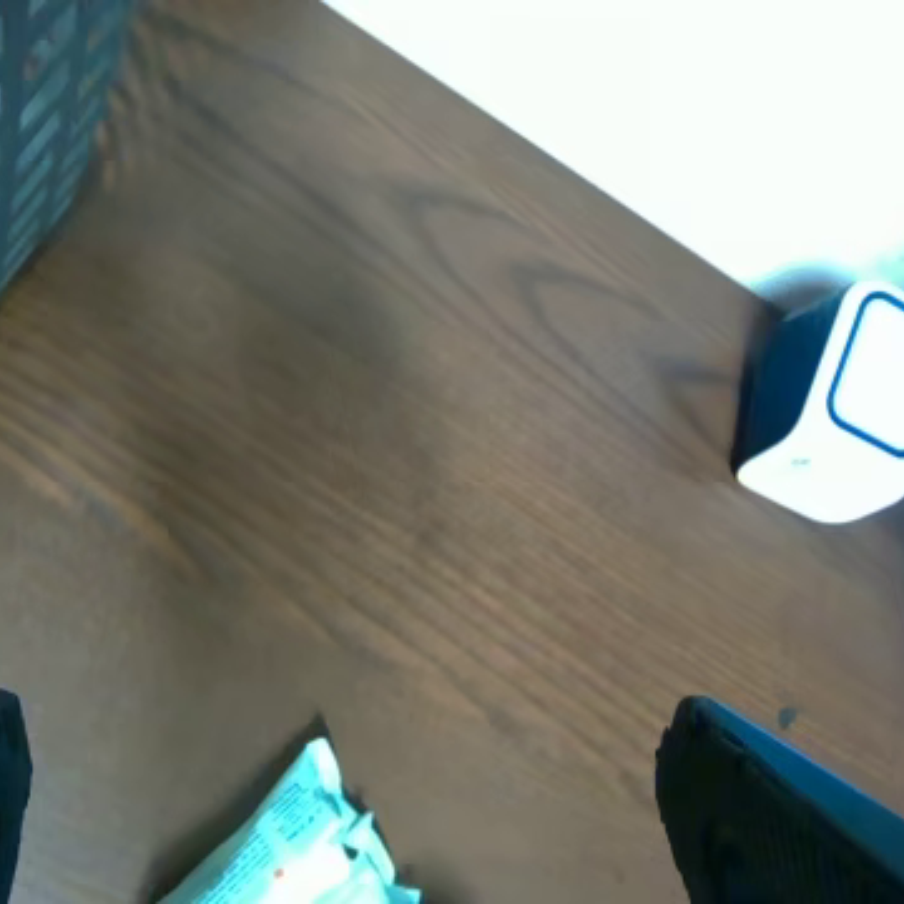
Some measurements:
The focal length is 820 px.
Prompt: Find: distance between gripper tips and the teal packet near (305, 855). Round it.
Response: 0.27m

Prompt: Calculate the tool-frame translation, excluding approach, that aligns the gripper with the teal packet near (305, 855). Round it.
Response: left 0.01m, down 0.22m

